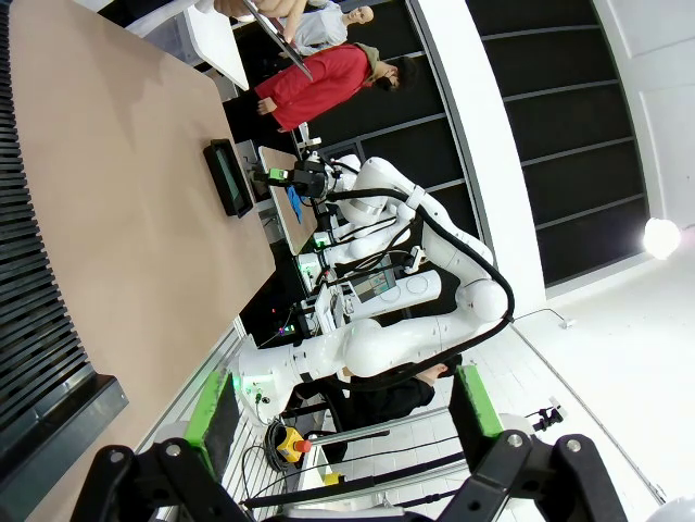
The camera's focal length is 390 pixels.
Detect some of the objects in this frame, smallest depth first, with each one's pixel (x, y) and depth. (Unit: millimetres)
- black ribbed metal object: [53, 404]; 238 mm
- black tray: [236, 198]; 889 mm
- blue cloth: [293, 198]; 2267 mm
- round ceiling light: [661, 236]; 2298 mm

